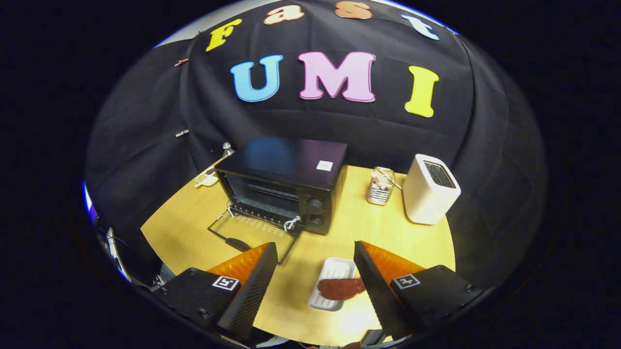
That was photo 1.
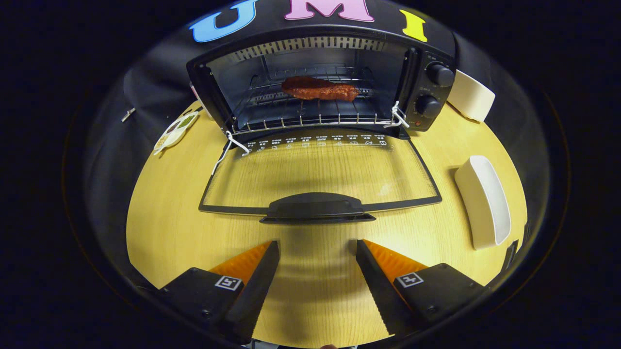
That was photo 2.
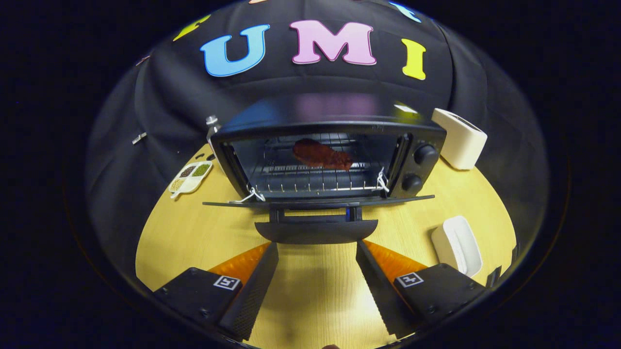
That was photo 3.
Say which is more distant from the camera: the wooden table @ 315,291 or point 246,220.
Point 246,220

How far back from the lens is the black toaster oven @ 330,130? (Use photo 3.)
16.8 centimeters

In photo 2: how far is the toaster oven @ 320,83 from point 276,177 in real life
15.8 centimeters

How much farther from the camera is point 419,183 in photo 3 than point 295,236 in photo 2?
5.5 centimeters

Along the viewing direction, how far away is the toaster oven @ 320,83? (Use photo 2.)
17.0 centimeters

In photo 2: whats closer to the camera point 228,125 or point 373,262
Point 373,262

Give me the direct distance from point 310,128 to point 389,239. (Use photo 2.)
18.8 centimeters

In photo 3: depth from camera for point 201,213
29.3 centimeters

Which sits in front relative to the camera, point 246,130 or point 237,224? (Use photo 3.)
Point 246,130

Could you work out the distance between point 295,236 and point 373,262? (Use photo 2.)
9.3 centimeters

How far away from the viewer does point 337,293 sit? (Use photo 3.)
16.7 centimeters

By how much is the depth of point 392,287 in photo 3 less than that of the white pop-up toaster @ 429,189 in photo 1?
27.2 centimeters

